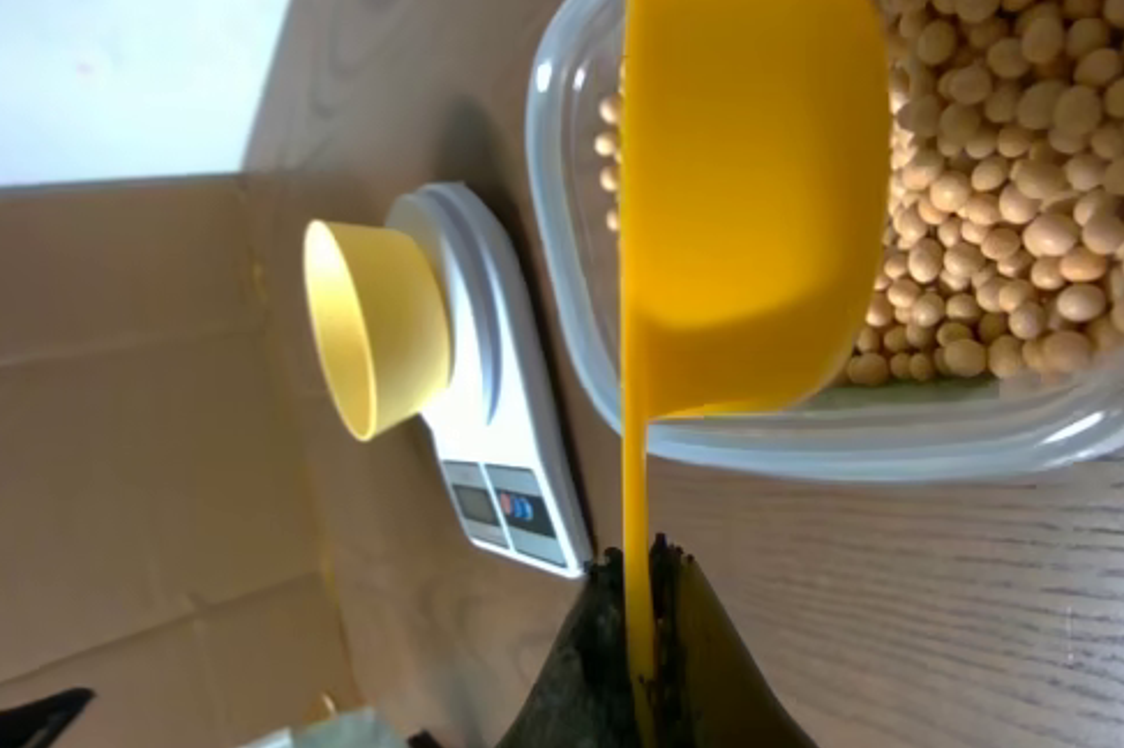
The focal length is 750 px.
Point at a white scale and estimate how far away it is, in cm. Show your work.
Pixel: (495, 419)
Edges: (434, 186), (527, 565)
Size in pixels = √((527 − 434)² + (565 − 186)²) = 390 px
True size ≈ 21.7 cm
Depth = focal length × true size / size in pixels = 750 × 21.7 / 390 = 41.7 cm
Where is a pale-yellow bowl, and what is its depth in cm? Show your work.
Pixel: (377, 303)
Edges: (360, 227), (399, 421)
Size in pixels = √((399 − 360)² + (421 − 227)²) = 198 px
True size ≈ 10.0 cm
Depth = focal length × true size / size in pixels = 750 × 10.0 / 198 = 37.9 cm
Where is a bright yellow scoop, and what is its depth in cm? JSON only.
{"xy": [755, 128], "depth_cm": 9.2}
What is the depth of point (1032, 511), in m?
0.19
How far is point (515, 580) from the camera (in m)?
0.49
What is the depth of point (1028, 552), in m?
0.19
